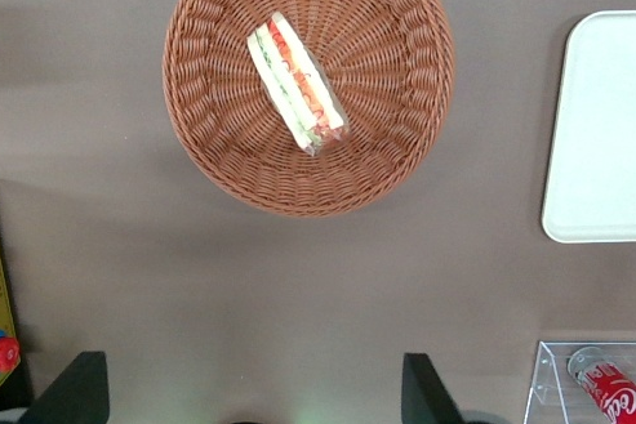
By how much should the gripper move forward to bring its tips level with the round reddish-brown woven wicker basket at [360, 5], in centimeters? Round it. 39 cm
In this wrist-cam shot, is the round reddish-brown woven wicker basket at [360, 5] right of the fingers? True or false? true
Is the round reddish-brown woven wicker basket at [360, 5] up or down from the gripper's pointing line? up
